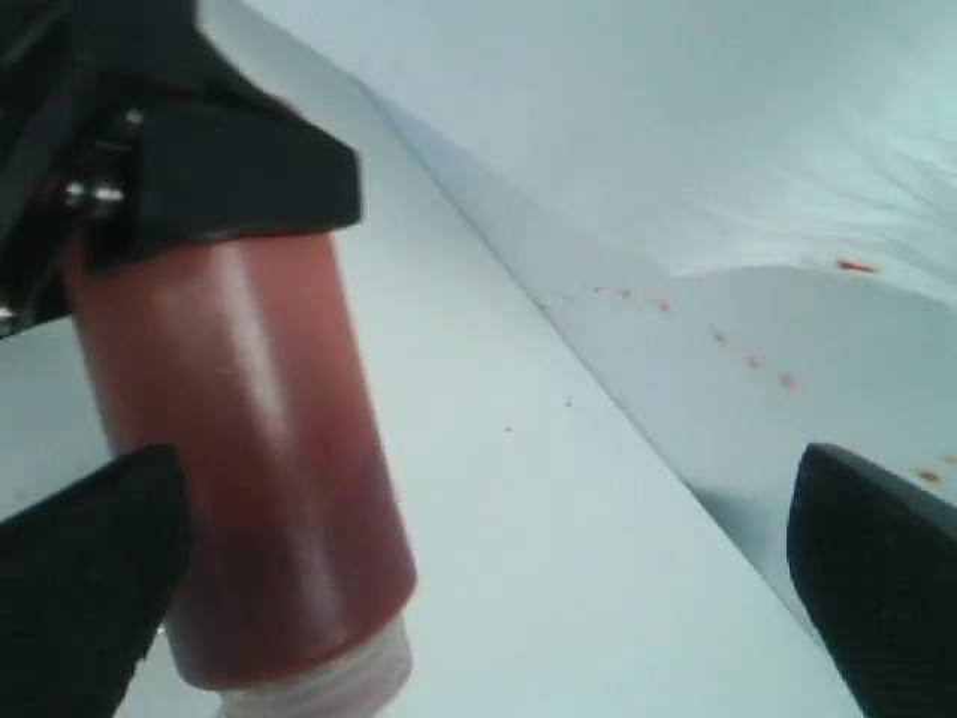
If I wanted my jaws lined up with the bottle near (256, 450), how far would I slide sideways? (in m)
Left: 0.039 m.
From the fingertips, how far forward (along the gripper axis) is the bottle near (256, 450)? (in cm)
0.9 cm.
